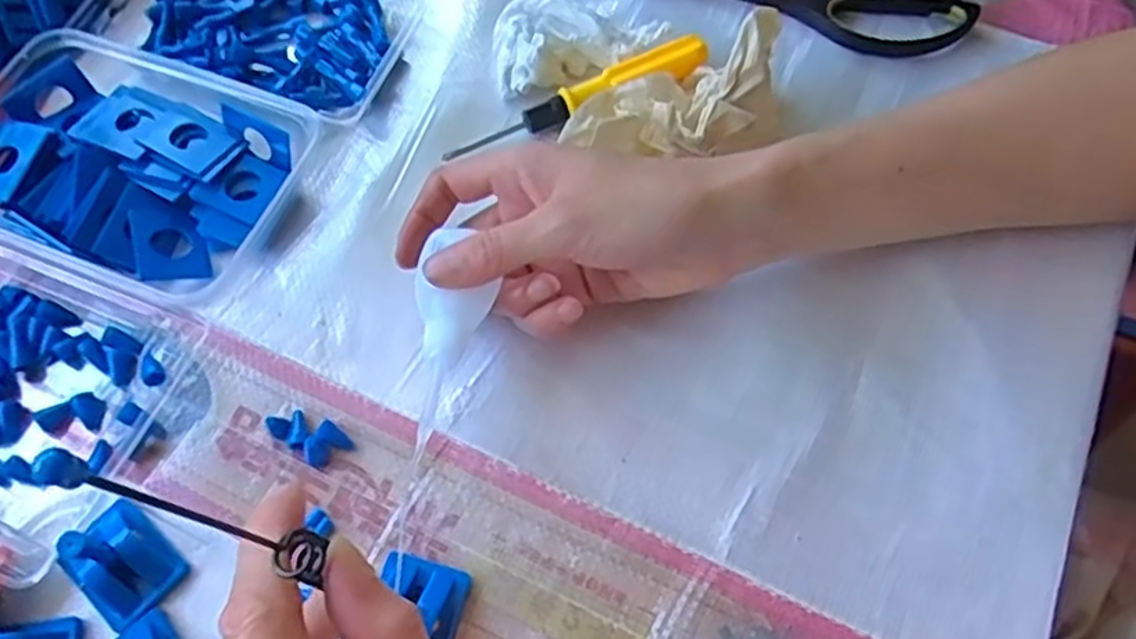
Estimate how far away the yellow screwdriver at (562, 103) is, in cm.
42.3
